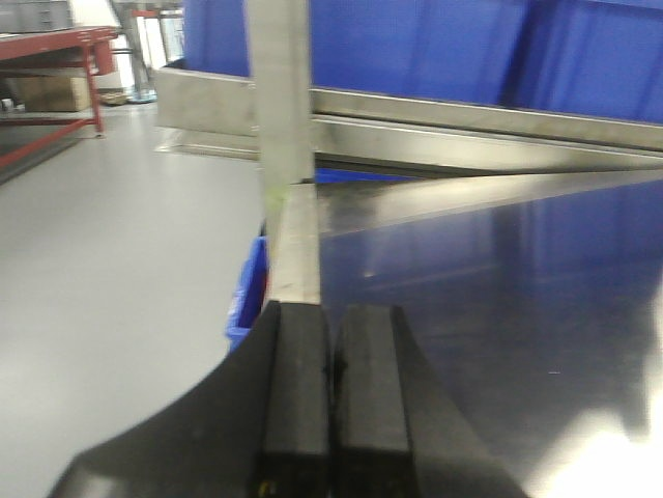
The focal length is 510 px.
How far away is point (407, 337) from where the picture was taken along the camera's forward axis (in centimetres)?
10.3

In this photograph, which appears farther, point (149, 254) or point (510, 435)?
point (149, 254)

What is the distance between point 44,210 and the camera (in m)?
2.561

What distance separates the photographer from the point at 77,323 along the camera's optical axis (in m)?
1.645

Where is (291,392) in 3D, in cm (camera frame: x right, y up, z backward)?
(-0.5, -2.7, -8.3)

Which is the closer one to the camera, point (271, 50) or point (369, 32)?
point (271, 50)

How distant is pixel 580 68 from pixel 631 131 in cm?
10.1

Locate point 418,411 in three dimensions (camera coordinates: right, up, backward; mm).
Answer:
(15, -29, -79)

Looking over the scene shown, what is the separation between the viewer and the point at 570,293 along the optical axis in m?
0.386

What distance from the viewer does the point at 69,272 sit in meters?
1.951

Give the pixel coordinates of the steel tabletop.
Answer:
[497, 281]

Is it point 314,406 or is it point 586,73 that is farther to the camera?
point 586,73

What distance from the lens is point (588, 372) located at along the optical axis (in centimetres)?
31.2

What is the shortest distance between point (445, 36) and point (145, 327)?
4.294 ft

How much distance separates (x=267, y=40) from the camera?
55.0 centimetres

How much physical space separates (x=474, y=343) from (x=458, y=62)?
1.556ft

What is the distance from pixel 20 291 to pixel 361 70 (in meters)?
1.666

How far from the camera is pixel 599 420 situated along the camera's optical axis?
0.279 meters
